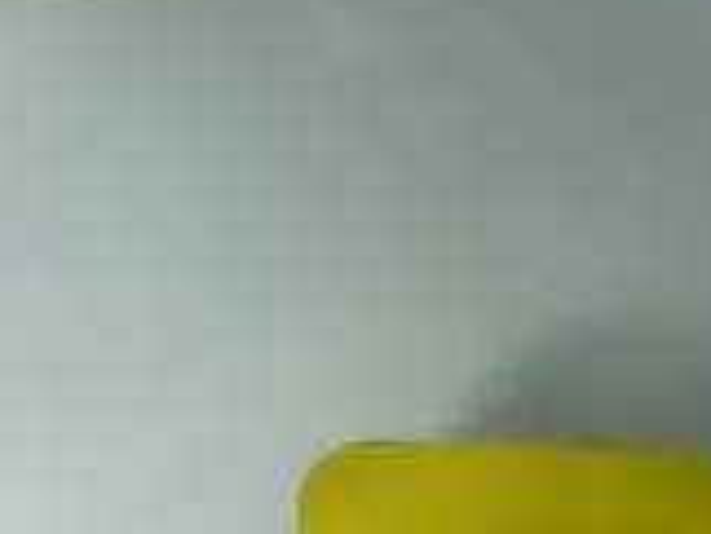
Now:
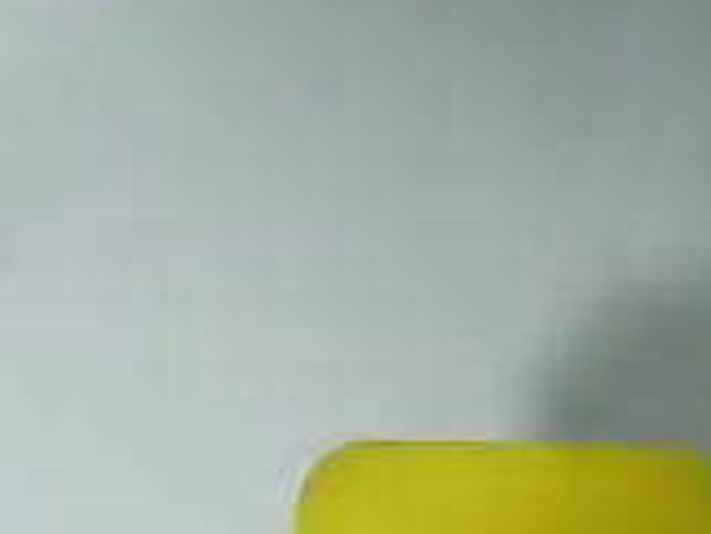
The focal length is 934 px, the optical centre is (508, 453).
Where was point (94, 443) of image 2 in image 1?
[65, 529]
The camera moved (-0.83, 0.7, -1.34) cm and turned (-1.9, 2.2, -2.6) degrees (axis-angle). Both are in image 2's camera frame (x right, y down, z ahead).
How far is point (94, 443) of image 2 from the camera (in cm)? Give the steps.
In image 1: (65, 529)
Lens distortion: too large to triangulate
Depth by eye ≈ 17.3 cm
